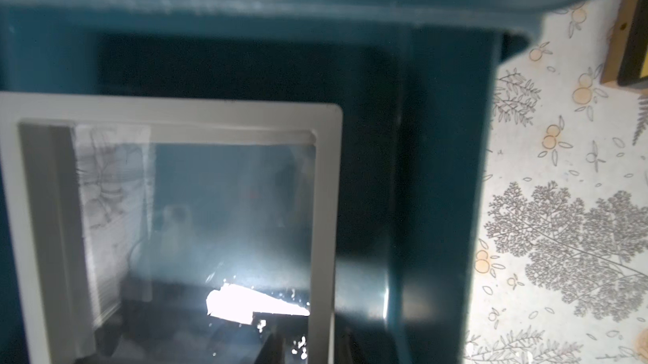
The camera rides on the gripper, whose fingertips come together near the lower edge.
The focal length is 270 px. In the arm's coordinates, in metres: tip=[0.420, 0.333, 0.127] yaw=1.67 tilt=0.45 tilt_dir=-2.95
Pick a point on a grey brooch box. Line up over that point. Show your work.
Grey brooch box: at (36, 245)
Spot straight below the gripper: (311, 347)
Error right in the image ≈ -0.098 m
Error up in the image ≈ 0.033 m
Image right, in the arm's axes = (cos(yaw), sin(yaw)) = (cos(1.67), sin(1.67)) = (-0.099, 0.995)
Image up, in the arm's axes = (-sin(yaw), cos(yaw)) = (-0.995, -0.099)
Move = error right × image right + error up × image up = -0.098 × (-0.099, 0.995) + 0.033 × (-0.995, -0.099) = (-0.023, -0.101) m
New position = tip + move = (0.420, 0.333) + (-0.023, -0.101) = (0.397, 0.232) m
Distance to move = √((-0.023)² + (-0.101)²) = 0.104 m
Lined up already (within 0.02 m)? 0.104 ≥ 0.02, so no
